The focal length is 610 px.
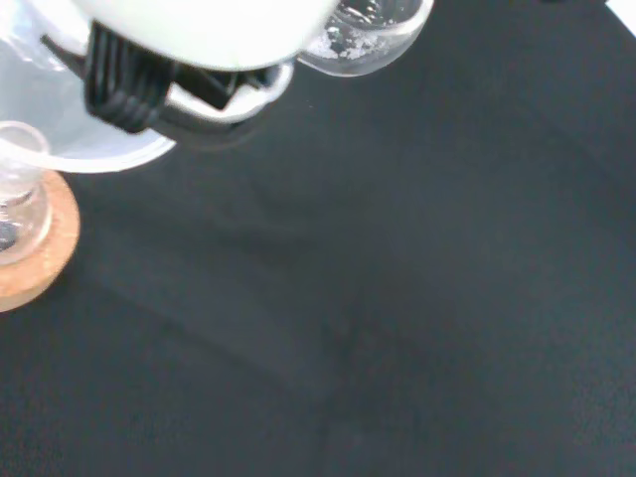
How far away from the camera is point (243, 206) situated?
399 mm

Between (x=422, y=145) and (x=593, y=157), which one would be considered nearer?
(x=422, y=145)

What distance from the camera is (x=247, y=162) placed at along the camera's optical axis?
0.414 m

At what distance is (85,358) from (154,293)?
0.051 m

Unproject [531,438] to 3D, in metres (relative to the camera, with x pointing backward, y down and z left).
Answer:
(-0.481, 0.157, -0.165)

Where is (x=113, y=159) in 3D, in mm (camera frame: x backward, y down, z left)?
(-186, -24, 63)

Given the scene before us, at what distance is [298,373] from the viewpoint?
0.380m

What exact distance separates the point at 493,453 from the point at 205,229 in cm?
27.0

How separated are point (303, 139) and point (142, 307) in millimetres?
181

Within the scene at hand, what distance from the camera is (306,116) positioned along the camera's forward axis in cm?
46.1

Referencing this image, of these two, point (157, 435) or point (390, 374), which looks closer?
point (157, 435)

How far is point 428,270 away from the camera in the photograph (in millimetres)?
480

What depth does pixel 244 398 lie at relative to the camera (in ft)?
1.159

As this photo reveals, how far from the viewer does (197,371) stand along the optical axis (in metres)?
0.342

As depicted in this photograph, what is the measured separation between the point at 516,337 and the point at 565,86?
0.359 meters

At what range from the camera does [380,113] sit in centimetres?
51.2

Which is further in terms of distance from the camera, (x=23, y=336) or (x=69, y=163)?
(x=23, y=336)
